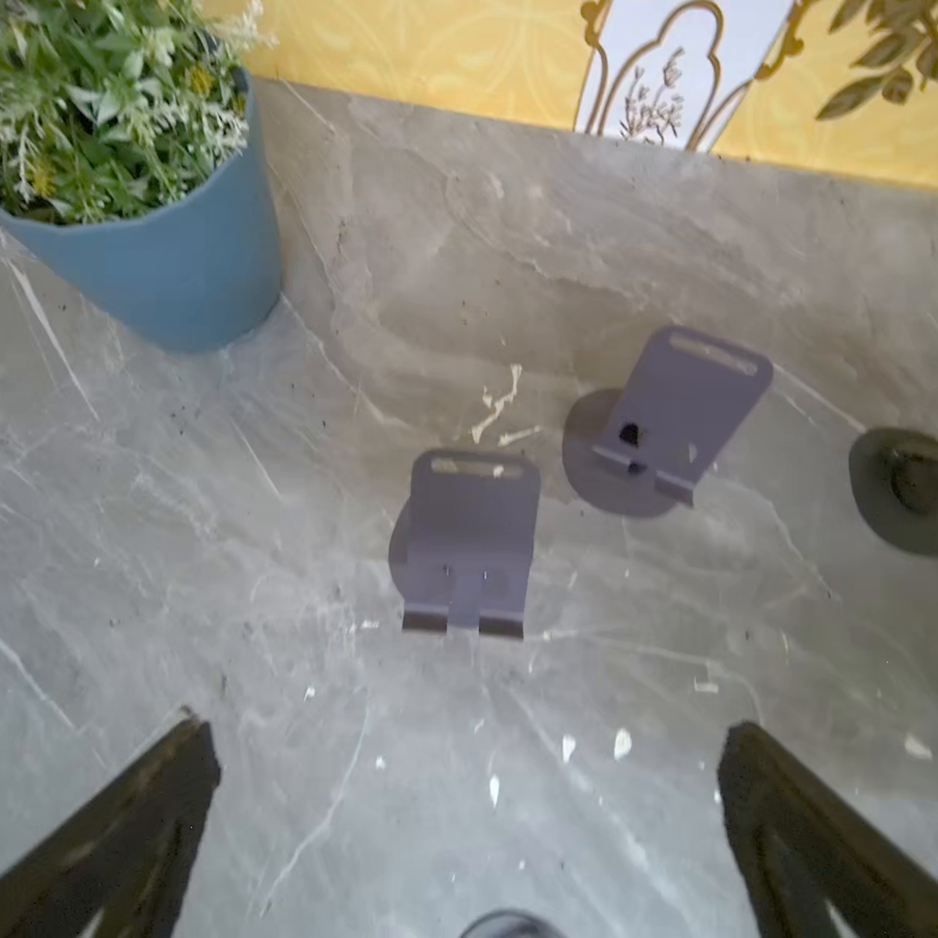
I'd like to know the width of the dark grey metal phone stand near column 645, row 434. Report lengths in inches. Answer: 2.5 inches
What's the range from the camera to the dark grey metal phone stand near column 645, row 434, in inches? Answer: 11.0 inches
